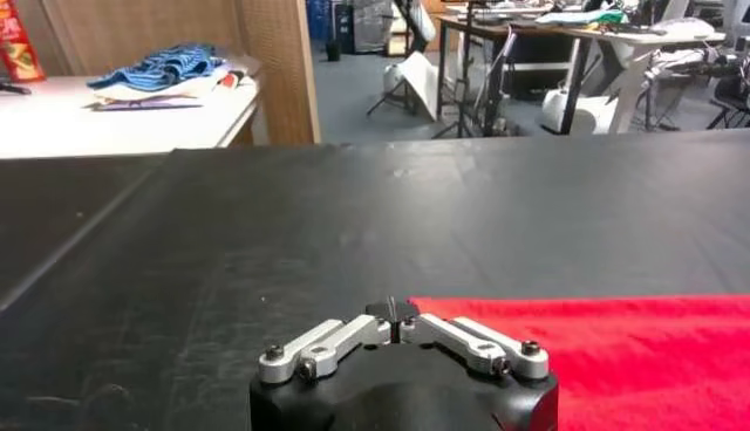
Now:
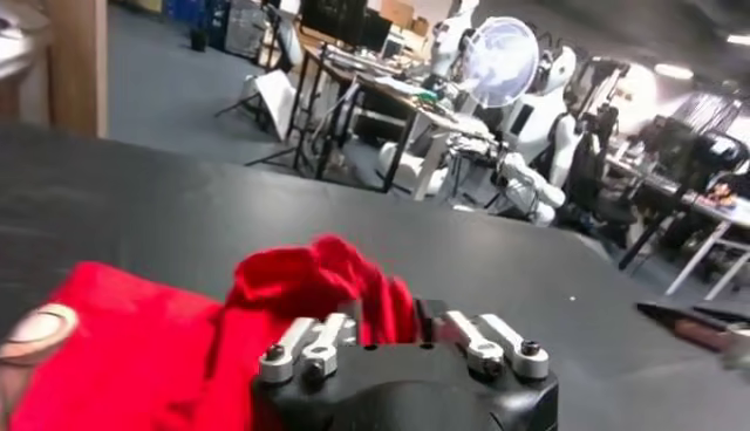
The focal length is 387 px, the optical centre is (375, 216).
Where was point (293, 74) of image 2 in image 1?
[429, 52]
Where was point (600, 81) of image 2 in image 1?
out of view
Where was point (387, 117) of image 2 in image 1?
[543, 64]
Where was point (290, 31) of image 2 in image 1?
[419, 7]
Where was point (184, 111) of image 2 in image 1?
[342, 118]
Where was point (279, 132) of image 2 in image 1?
[430, 113]
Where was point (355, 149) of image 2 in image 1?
[512, 108]
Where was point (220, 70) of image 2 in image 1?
[359, 71]
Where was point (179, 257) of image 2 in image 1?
[516, 246]
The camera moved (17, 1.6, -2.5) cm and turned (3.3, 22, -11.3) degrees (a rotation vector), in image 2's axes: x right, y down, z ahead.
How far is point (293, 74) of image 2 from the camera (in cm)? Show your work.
In image 1: (429, 52)
Lens distortion: small
Corrected for the turn = (429, 52) rotated by (-3.3, -22, 11.3) degrees = (309, 76)
Parallax in x = 309 - 293 = 16 px
Pixels from centre = 309 - 375 = -66 px
Depth = (focal length · move right - pixels from centre · move ahead) / parallax = (387 · 17 - (-66) · (-2.5)) / 16 = (6579 - 165) / 16 = 6414 / 16 = 400.9 cm
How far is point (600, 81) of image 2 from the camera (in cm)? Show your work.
In image 1: out of view, so can't triangulate
Depth ≈ 207.5 cm
